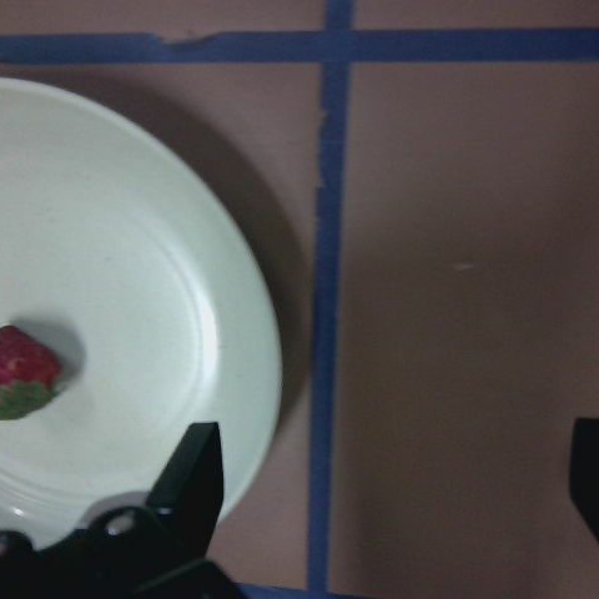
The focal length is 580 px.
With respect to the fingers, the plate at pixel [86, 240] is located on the left.
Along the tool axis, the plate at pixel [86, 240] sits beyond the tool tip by 7.3 cm.
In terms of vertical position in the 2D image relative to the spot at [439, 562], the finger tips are further up.
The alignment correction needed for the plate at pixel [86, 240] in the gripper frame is 11.5 cm left and 4.6 cm up.
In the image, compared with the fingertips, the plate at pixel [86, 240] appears higher.
